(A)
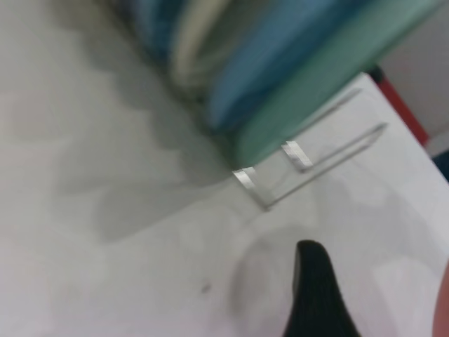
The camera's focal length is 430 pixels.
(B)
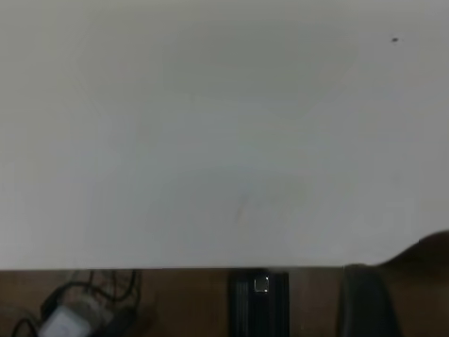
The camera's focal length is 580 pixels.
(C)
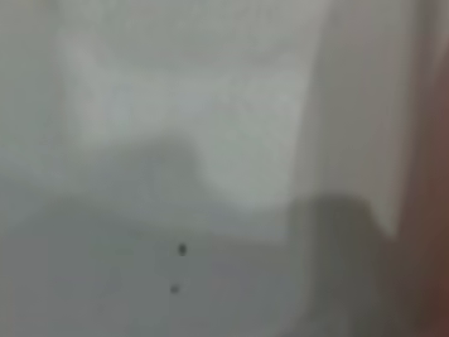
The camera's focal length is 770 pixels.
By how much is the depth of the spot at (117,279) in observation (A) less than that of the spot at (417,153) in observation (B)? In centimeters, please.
14.4 cm
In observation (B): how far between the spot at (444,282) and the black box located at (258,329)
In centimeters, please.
38.3 cm
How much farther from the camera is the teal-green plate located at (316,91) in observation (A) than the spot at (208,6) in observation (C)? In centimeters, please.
14.7 cm
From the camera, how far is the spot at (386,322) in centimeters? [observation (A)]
40.4 cm
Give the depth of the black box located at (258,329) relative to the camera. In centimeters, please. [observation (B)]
115.6 cm
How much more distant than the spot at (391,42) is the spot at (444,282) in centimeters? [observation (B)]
73.3 cm
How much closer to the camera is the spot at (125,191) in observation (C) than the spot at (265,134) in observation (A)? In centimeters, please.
17.9 cm
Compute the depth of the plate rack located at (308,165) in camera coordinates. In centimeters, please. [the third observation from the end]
44.2 cm
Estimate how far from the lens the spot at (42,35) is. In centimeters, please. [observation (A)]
29.5 cm
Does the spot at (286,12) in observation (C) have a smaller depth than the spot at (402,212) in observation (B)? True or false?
true
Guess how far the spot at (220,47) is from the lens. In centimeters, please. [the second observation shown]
41.3 cm
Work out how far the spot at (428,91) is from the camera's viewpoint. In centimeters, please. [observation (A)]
145.6 cm
